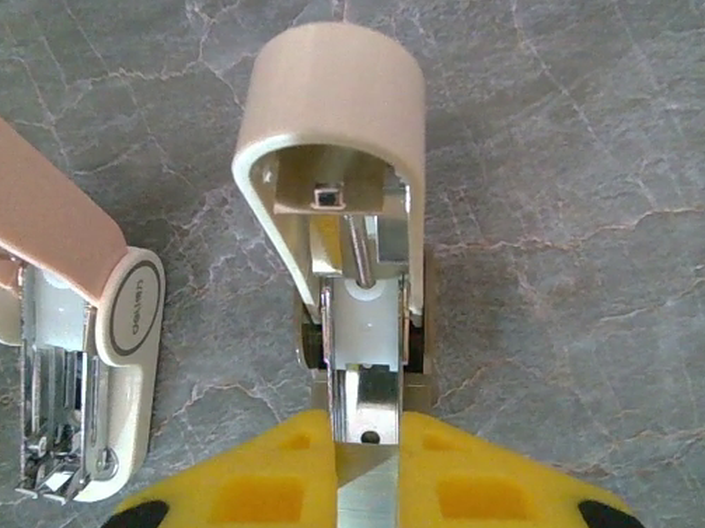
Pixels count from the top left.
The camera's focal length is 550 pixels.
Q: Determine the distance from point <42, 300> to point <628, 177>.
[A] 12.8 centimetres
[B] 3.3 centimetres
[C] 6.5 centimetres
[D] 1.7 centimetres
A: A
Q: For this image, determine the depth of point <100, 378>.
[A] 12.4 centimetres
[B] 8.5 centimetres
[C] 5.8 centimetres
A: A
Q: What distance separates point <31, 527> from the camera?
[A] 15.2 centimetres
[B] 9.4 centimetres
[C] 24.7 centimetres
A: A
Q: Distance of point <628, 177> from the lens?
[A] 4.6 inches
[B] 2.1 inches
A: A
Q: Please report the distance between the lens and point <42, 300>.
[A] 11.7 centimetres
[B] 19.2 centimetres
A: A
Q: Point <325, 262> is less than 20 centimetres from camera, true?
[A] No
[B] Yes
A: B
